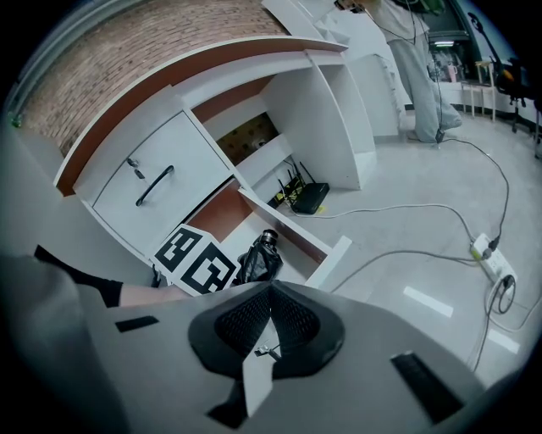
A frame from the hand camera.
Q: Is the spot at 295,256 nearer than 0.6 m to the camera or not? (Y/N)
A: Y.
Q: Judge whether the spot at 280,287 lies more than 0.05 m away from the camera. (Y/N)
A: Y.
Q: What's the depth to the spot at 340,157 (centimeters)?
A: Approximately 56.2 cm.
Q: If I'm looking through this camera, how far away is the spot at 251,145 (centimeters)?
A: I'd estimate 79.6 cm.
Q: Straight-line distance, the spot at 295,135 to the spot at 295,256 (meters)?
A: Somewhere around 0.689 m.
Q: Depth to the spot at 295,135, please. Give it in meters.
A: It's roughly 0.665 m from the lens.
